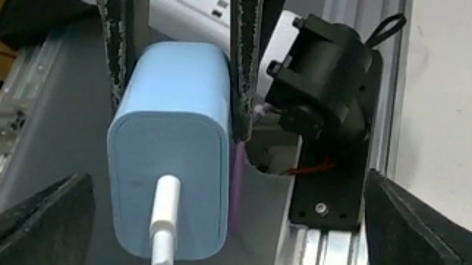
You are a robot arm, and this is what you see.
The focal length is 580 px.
The arm's lateral step to align the jaws with the charger at (173, 131) is 1.1 centimeters to the left.
